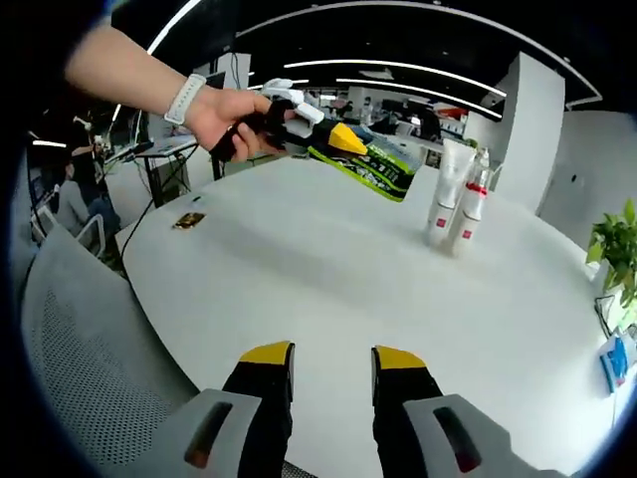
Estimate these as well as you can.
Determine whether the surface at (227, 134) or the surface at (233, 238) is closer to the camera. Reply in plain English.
Closer: the surface at (227, 134)
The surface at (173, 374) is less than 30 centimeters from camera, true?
yes
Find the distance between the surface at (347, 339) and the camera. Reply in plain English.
Roughly 19.6 centimeters from the viewpoint.
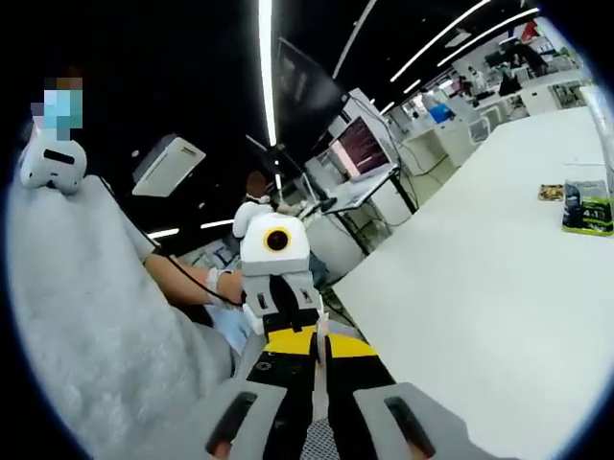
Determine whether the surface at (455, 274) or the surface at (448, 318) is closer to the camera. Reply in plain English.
Closer: the surface at (448, 318)
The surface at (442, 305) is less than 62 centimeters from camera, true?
yes
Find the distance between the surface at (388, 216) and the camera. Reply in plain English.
Roughly 198.3 centimeters from the viewpoint.
